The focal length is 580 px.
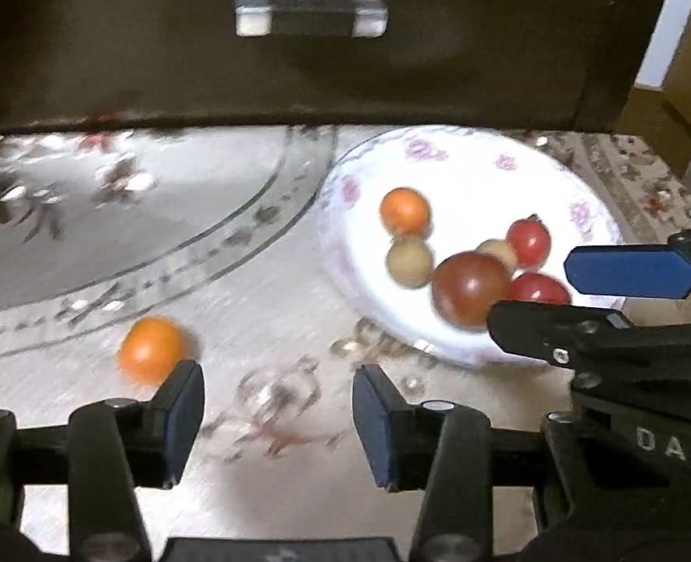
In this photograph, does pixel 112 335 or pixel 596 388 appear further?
pixel 112 335

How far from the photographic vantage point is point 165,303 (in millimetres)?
294

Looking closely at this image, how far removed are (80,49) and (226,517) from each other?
0.950 ft

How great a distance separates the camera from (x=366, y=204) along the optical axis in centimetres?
34.3

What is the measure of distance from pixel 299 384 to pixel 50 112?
0.26 meters

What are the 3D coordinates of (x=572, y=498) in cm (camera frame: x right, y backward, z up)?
(3.1, -7.1, -3.0)

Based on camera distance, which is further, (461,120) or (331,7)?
(461,120)

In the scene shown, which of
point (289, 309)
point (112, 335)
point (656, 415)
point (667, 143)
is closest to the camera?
point (656, 415)

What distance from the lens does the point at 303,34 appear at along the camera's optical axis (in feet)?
1.14

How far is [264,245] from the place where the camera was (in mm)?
330

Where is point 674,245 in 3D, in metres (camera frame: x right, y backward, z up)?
(0.115, -0.179, 0.010)

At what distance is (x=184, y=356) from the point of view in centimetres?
25.6

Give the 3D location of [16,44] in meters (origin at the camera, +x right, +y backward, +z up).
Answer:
(-0.208, -0.306, 0.150)

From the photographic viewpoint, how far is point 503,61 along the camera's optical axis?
0.39m

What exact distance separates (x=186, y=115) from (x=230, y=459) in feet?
0.79

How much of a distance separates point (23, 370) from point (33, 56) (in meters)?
0.20

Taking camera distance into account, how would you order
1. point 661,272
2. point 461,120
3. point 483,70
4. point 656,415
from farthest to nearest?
1. point 461,120
2. point 483,70
3. point 661,272
4. point 656,415

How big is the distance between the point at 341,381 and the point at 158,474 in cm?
18.0

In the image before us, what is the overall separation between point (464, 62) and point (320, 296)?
0.20 metres

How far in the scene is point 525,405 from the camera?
28.1cm

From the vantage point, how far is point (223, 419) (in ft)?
0.84

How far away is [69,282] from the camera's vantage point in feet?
0.96

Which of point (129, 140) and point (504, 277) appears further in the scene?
point (129, 140)
